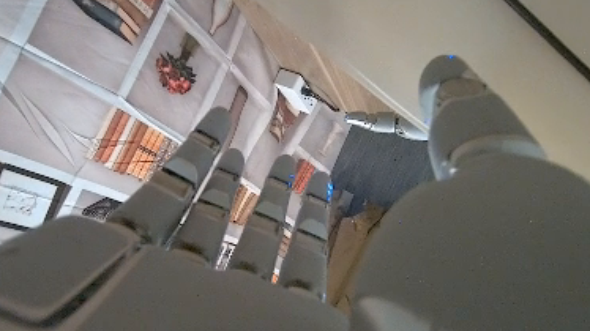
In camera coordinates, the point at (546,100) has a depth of 17.7 cm.
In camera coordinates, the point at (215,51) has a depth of 76.8 cm.
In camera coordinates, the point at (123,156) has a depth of 67.4 cm.
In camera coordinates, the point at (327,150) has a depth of 127.9 cm.
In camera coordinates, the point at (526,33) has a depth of 17.0 cm.
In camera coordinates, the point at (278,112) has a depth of 100.0 cm.
